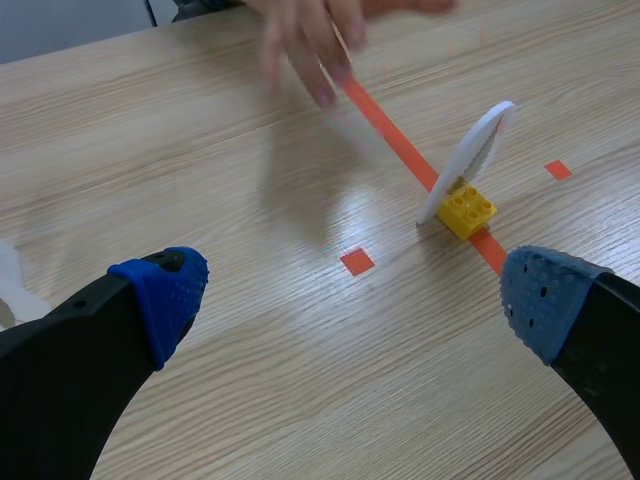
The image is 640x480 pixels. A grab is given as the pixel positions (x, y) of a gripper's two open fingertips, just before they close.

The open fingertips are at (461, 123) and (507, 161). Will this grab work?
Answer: Yes

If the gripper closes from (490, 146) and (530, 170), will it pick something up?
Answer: No

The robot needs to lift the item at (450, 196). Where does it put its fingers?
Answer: [[444, 127], [503, 170]]

